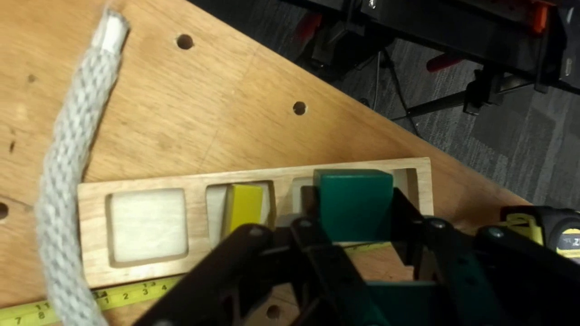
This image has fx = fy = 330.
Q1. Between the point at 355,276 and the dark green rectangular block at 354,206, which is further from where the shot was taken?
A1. dark green rectangular block at 354,206

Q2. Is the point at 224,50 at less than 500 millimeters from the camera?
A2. Yes

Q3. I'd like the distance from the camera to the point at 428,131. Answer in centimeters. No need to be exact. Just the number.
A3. 131

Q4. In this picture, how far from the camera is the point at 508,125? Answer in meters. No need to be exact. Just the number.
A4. 1.44

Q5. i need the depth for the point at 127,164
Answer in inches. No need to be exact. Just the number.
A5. 7

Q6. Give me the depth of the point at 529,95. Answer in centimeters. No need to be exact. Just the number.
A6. 148

